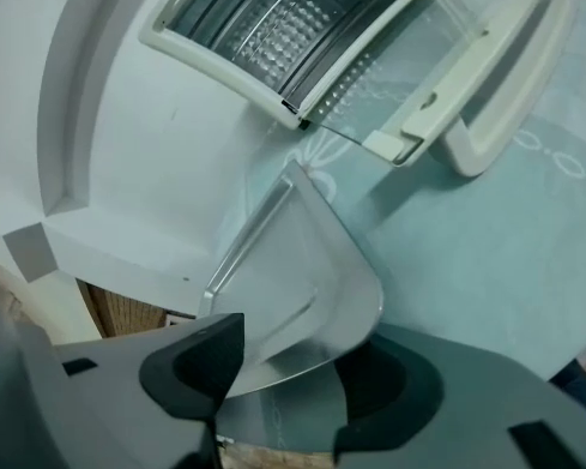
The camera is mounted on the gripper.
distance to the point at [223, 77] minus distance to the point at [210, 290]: -5.1 in
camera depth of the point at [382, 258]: 3.8 in
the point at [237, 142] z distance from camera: 21.5 in
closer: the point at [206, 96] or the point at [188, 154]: the point at [206, 96]
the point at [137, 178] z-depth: 21.5 in
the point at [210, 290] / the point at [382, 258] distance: 11.4 in
